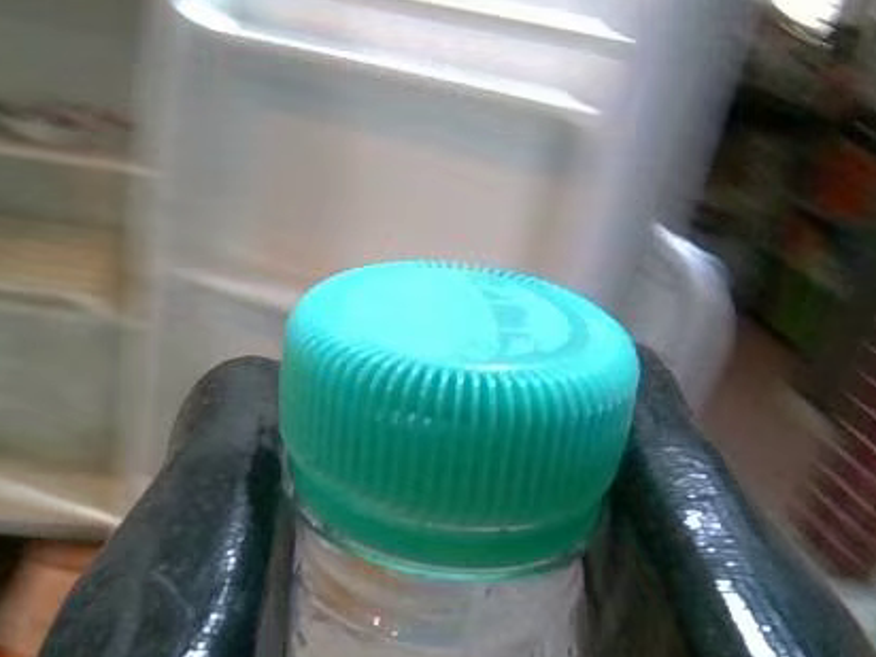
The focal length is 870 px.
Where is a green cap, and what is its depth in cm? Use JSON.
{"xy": [456, 396], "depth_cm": 6.3}
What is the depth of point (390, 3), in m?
0.61
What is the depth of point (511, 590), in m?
0.07
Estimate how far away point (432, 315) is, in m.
0.07
